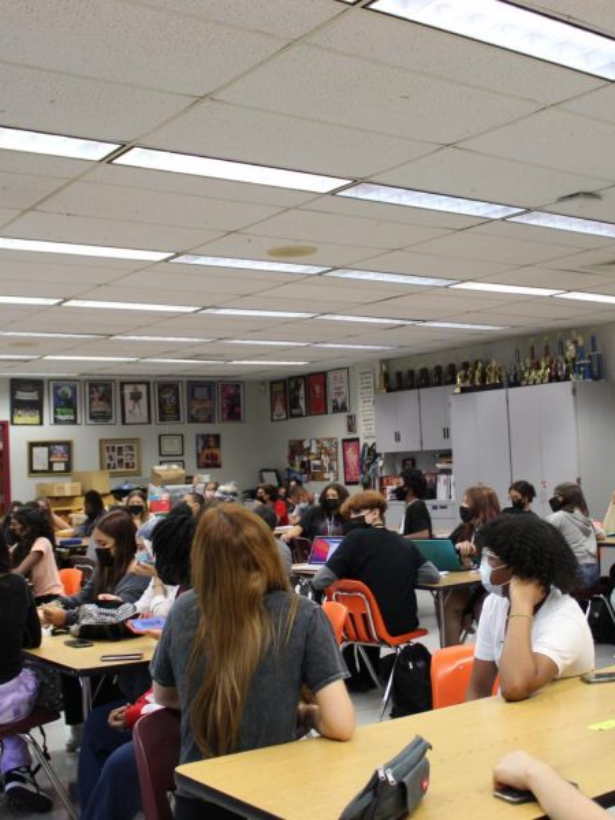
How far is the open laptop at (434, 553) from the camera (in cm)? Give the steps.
Opposite edges: (412, 539), (463, 568)
Real size parallel to the image plane ~ 42.0 cm
Apparent size = sqrt((463 - 412)**2 + (568 - 539)**2) = 59 px
Focal length ~ 990 px
Distance = focal length * real size / apparent size = 990 * 42.0 / 59 = 704.7 cm
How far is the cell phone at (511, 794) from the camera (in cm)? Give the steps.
Opposite edges: (493, 792), (535, 800)
Real size parallel to the image plane ~ 8.2 cm
Apparent size = sqrt((535 - 493)**2 + (800 - 792)**2) = 43 px
Distance = focal length * real size / apparent size = 990 * 8.2 / 43 = 188.8 cm
